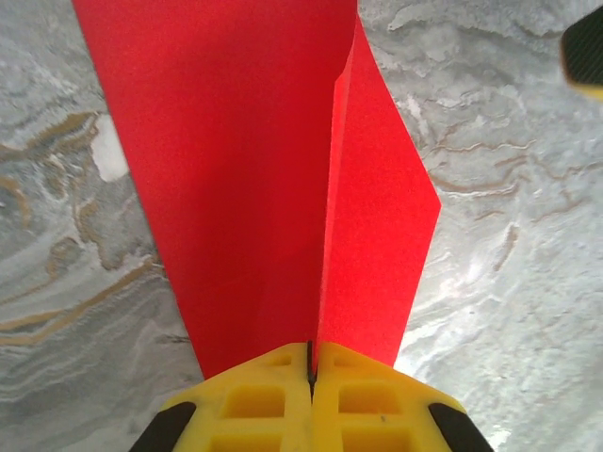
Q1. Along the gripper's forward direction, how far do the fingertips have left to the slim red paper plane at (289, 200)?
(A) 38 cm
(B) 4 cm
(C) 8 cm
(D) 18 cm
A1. B

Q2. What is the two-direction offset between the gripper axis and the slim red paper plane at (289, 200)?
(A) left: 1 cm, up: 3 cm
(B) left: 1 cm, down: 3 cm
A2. A

